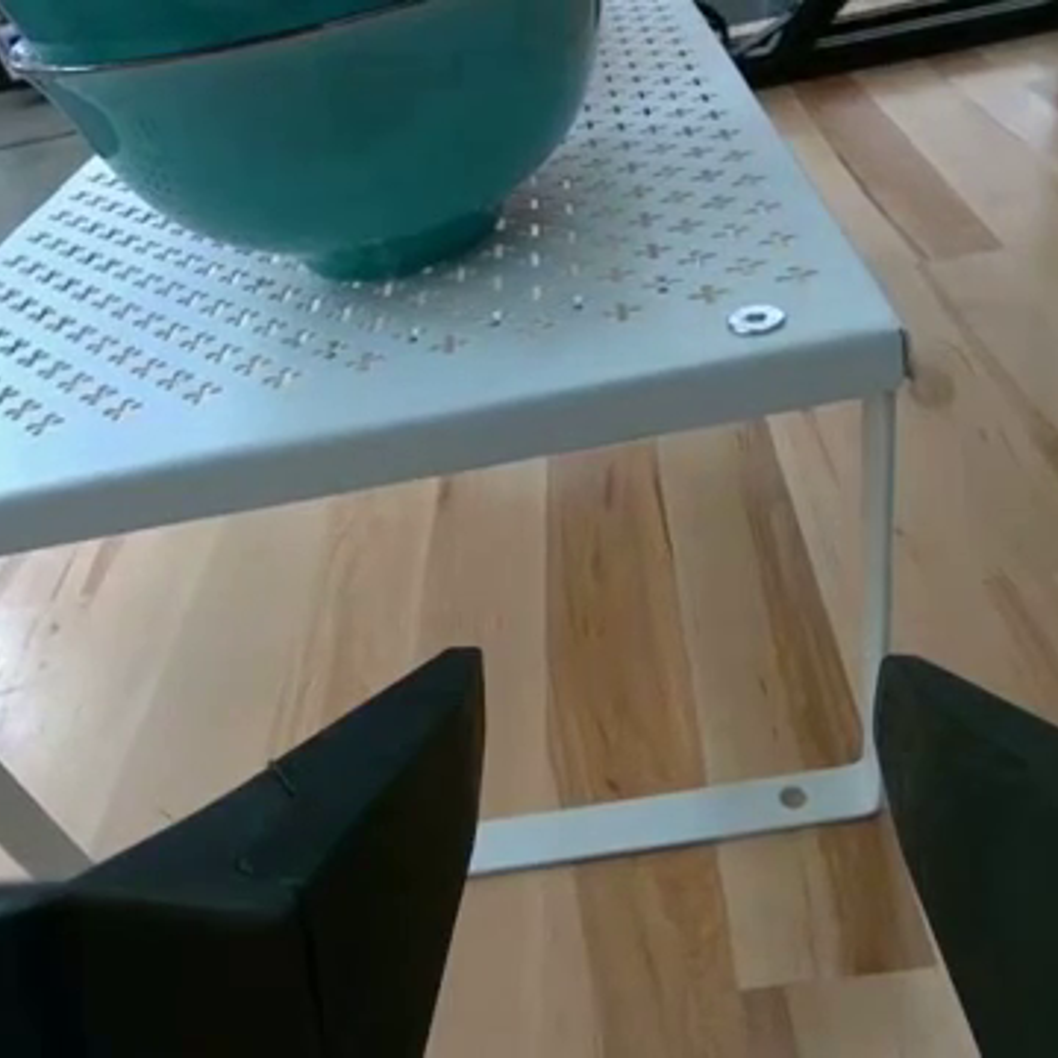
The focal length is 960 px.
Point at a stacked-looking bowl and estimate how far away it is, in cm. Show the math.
Position in the image: (327, 127)
Edges: (89, 139), (559, 139)
Size in the image = 559 - 89 = 470 px
Real size ≈ 8.3 cm
Distance from the camera = focal length * real size / size in the image = 960 * 8.3 / 470 = 17.0 cm
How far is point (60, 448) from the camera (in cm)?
17.0
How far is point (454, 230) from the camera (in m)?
0.195
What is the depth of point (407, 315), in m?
0.186
